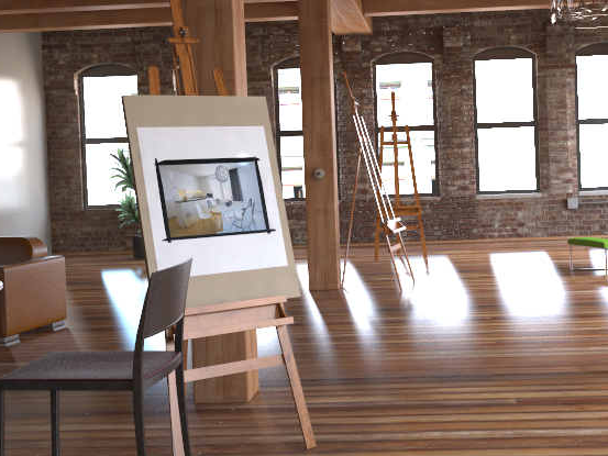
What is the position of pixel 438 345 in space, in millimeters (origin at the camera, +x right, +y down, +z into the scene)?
(893, 781, 6470)

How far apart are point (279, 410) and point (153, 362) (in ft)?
7.65

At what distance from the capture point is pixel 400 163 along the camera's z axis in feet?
47.1

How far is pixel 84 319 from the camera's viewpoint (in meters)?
8.47

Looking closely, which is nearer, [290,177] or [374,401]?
[374,401]

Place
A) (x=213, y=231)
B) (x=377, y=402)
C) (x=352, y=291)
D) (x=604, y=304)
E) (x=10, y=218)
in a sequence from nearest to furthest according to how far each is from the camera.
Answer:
1. (x=213, y=231)
2. (x=377, y=402)
3. (x=604, y=304)
4. (x=352, y=291)
5. (x=10, y=218)

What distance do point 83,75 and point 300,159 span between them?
3531mm

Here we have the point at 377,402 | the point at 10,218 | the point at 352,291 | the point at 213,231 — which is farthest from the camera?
the point at 10,218

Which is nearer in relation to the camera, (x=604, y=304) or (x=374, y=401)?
(x=374, y=401)

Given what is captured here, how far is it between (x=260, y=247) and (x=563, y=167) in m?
10.3

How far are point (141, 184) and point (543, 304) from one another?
4703 millimetres

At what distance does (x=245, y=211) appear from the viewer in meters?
4.38

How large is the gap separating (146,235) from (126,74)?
1113 centimetres

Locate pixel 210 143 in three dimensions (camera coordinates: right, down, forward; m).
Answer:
(-0.41, -0.38, 4.37)

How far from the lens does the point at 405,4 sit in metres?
12.1

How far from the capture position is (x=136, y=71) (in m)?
14.6

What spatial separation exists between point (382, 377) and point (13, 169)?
9433mm

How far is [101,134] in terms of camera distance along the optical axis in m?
15.0

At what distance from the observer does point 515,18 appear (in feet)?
45.2

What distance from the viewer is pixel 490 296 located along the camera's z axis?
28.2 ft

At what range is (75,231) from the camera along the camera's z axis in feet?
49.0

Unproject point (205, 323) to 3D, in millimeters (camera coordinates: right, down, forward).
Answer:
(-412, 400, 4180)

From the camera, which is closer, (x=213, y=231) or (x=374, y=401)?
(x=213, y=231)
